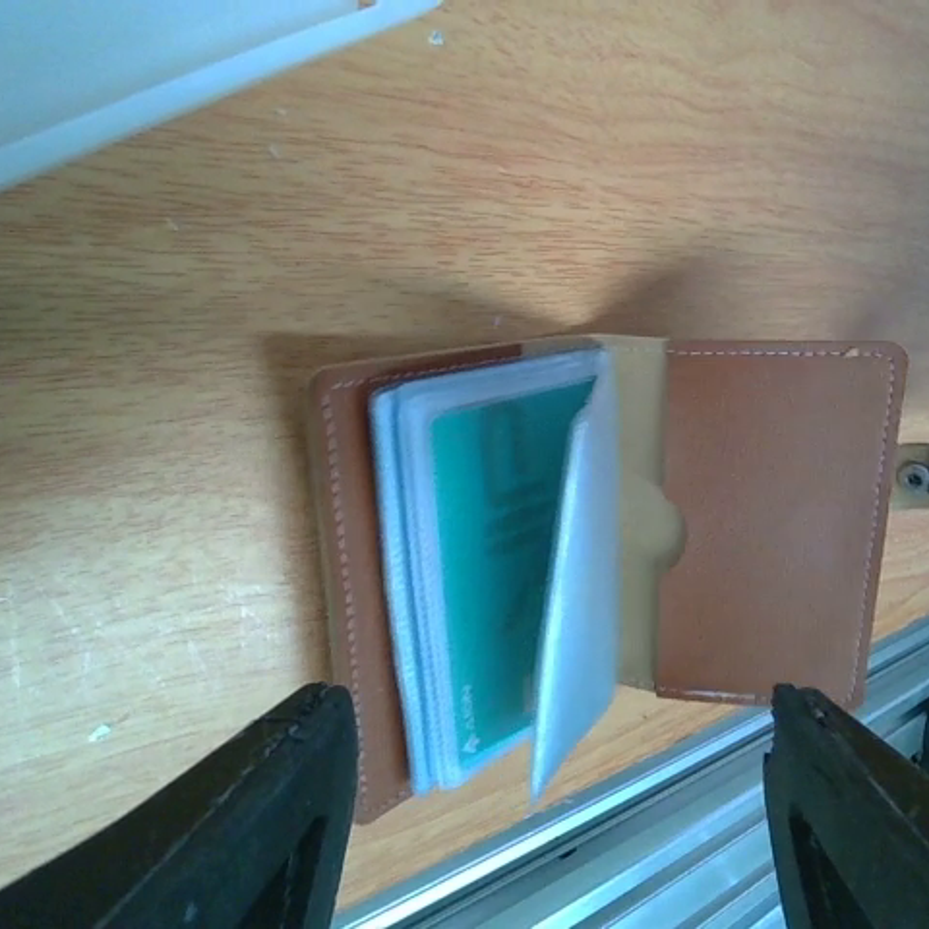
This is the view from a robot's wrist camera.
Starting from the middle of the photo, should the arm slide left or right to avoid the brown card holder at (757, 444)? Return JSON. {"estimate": "left"}
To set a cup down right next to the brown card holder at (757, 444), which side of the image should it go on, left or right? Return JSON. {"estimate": "right"}
